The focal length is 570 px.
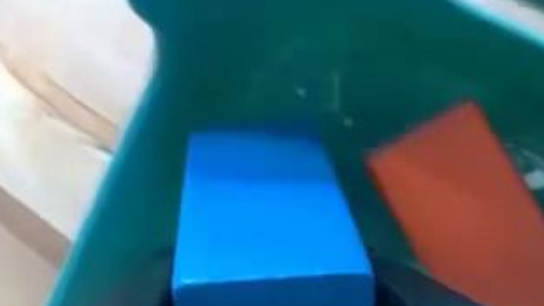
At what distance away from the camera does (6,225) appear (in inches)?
7.87

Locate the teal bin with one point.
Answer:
(350, 13)

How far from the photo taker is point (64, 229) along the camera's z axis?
19.6 centimetres

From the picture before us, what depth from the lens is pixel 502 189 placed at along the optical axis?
131mm

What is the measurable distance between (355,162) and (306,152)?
0.159 feet

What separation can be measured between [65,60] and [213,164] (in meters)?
0.10

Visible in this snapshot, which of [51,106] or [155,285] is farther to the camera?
[51,106]

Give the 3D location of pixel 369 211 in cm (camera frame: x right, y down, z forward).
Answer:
(2.8, 1.7, 17.0)

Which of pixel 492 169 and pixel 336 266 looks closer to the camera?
pixel 336 266

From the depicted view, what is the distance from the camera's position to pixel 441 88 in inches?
6.34

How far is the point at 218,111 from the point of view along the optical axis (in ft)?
0.53

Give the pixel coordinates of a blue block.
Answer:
(271, 271)

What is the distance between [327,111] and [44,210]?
4.14 inches

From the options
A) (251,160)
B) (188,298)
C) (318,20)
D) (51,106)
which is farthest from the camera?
(51,106)

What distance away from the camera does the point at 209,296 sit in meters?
0.08

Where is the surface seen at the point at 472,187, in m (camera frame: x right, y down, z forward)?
(0.045, 0.008, 0.133)

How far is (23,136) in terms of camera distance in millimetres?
194

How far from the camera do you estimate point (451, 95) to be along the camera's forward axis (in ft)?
0.53

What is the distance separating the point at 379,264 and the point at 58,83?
137 millimetres
